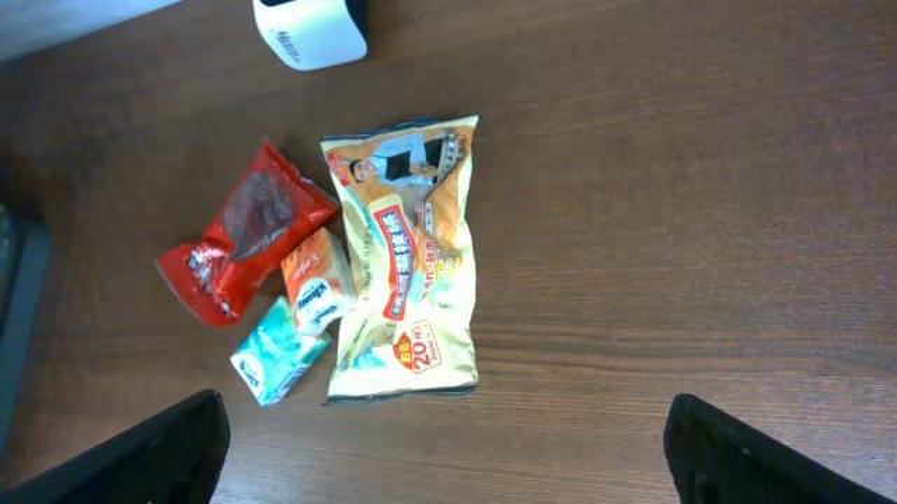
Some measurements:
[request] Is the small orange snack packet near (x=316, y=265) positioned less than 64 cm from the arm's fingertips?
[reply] Yes
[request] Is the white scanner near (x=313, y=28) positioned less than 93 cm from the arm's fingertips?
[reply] Yes
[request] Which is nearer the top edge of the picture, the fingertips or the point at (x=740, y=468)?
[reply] The fingertips
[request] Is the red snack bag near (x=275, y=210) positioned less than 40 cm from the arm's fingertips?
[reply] Yes
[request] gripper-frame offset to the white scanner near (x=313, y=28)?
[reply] Left: 11.6 cm, up: 8.4 cm, forward: 36.1 cm
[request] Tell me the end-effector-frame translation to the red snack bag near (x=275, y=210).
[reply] Left: 14.6 cm, down: 5.9 cm, forward: 29.4 cm
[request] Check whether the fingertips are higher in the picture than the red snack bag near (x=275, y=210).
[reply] No
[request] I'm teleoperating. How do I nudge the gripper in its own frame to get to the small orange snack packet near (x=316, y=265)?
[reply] Left: 10.0 cm, down: 8.4 cm, forward: 24.1 cm
